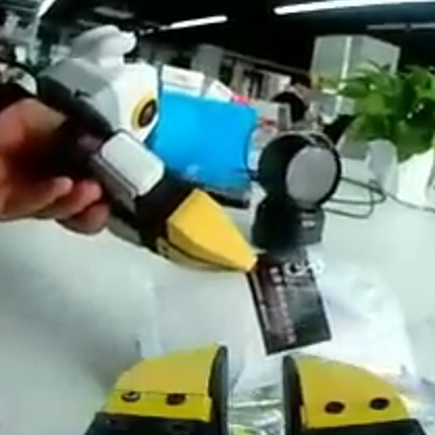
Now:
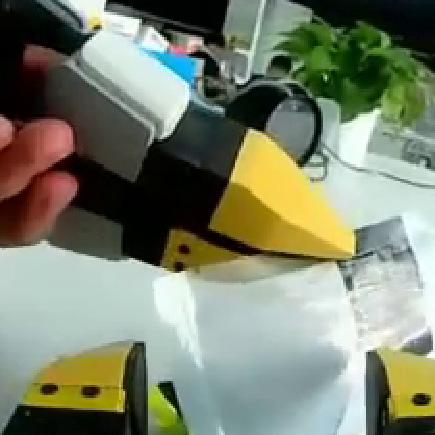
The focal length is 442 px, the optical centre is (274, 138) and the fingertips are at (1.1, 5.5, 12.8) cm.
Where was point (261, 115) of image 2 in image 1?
[285, 163]
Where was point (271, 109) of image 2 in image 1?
[291, 158]
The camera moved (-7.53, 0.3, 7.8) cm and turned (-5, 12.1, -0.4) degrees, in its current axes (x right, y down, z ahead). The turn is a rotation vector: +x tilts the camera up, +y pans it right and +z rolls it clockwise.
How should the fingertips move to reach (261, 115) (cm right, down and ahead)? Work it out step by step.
Same point in image 1: (285, 163)
Lens distortion: small
With the camera's turn undone = (285, 163) rotated by (5, -12.1, 0.4) degrees = (191, 124)
Disparity in x = 191 − 261 = -70 px
Pixels from centre = 191 − 274 = -83 px
Depth = (focal length × move right − pixels from centre × move ahead) ÷ disparity = (442 × (-7.53) − (-83) × 7.8) ÷ (-70) = (-3328.26 − (-647.4)) ÷ (-70) = -2680.86 ÷ (-70) = 38.3 cm
Right of the camera = (x − centre x) × depth ÷ focal length = (261 − 274) × 38.3 ÷ 442 = -1.1 cm
Down from the camera = (y − centre y) × depth ÷ focal length = (115 − 138) × 38.3 ÷ 442 = -2.0 cm
Offset = (right, down, depth) − fingertips = (-1.1, -2.0, 38.3) − (1.1, 5.5, 12.8) = (-2.2, -7.5, 25.5) cm
Would the fingertips close on that exact spot? no
